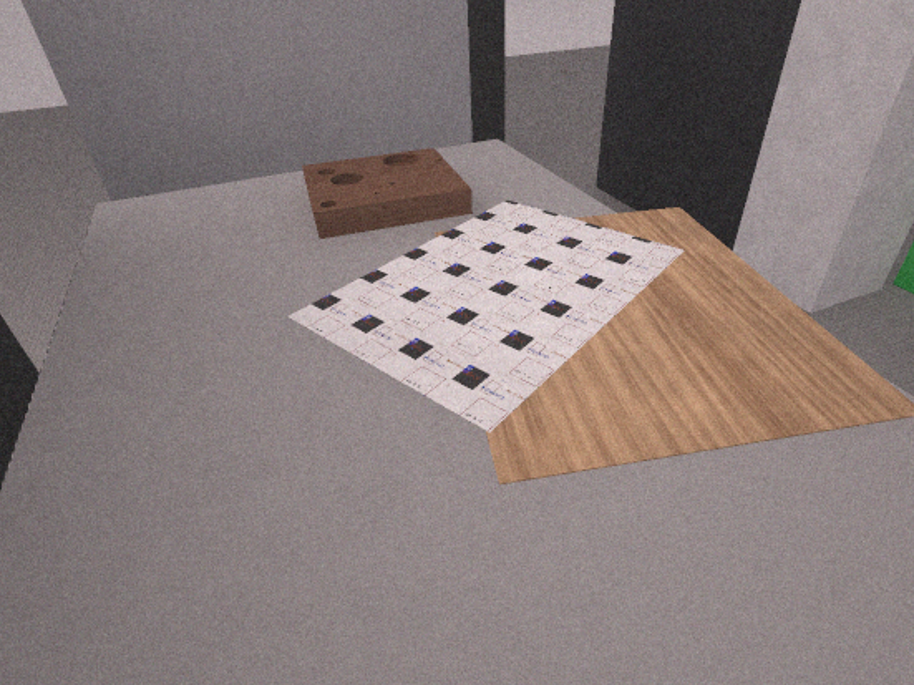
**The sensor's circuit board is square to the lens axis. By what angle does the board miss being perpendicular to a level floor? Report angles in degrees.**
37

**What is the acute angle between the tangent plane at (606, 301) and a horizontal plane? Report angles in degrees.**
0

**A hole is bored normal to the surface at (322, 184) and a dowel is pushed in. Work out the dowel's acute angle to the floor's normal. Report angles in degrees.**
2

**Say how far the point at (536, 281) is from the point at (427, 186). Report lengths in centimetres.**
19

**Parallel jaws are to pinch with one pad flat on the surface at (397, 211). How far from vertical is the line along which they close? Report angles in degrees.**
90

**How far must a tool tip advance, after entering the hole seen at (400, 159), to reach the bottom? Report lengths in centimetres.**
1

